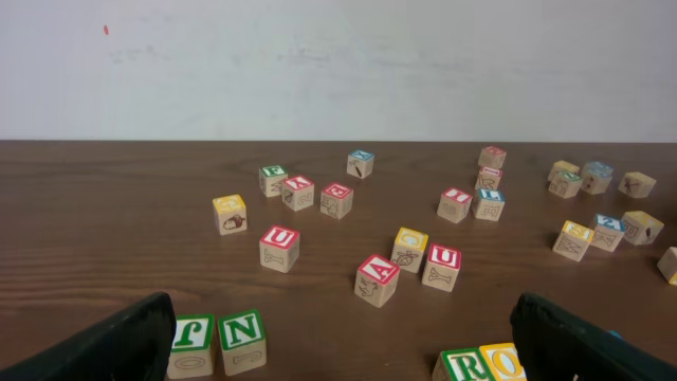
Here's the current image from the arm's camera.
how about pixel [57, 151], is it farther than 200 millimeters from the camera Yes
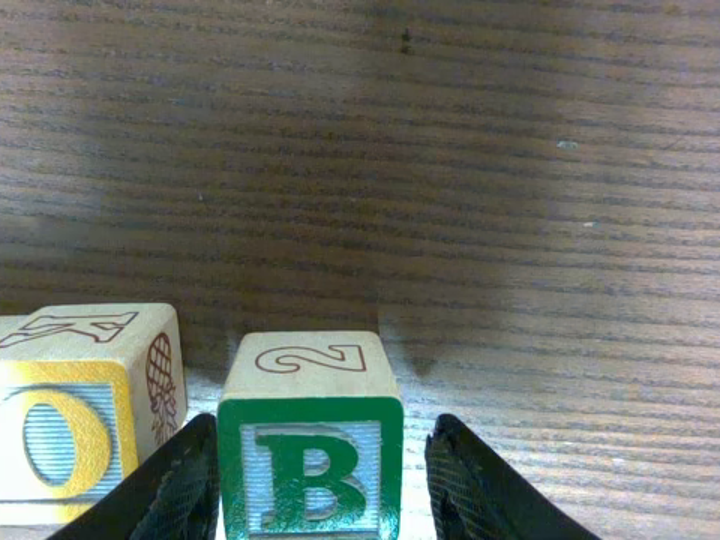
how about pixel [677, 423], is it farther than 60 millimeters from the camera Yes
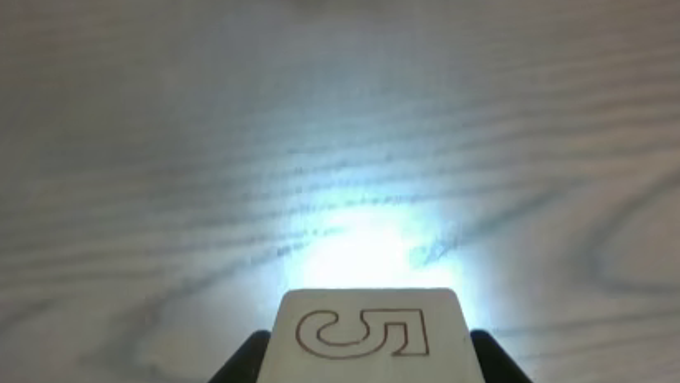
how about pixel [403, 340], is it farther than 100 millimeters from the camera No
